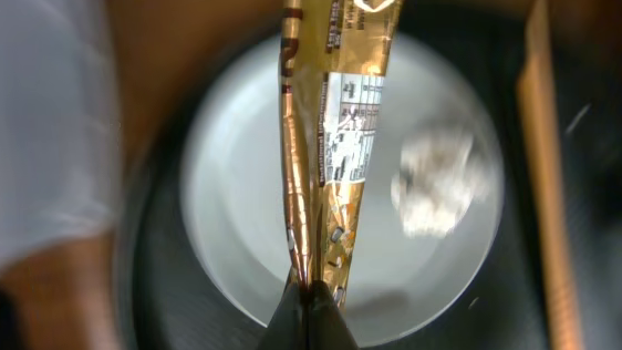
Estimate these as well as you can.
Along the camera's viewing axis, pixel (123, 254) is 224 mm out.
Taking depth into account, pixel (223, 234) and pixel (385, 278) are 109 mm apart.
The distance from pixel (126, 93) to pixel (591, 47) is 304 mm.
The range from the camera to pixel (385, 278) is 235 mm.
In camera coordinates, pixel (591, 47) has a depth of 229 mm.
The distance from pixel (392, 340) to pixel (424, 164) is 117 mm.
